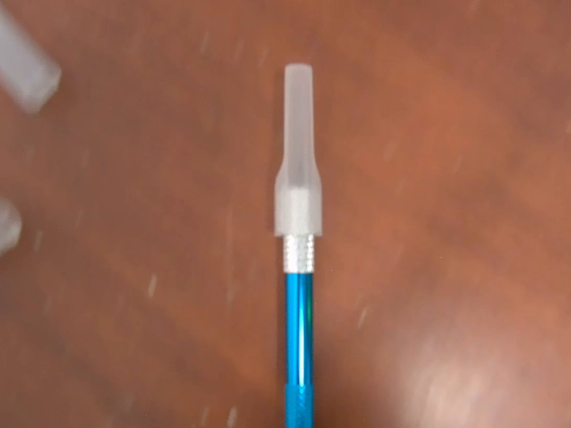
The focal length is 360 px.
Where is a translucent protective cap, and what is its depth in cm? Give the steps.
Pixel: (298, 180)
Opposite edges: (298, 64), (298, 234)
Size in pixels = 234 − 64 = 170 px
Physical size ≈ 4.5 cm
Depth = focal length × physical size ÷ size in pixels = 360 × 4.5 ÷ 170 = 9.5 cm
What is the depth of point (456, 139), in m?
0.101
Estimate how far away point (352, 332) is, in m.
0.100
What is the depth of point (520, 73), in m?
0.101
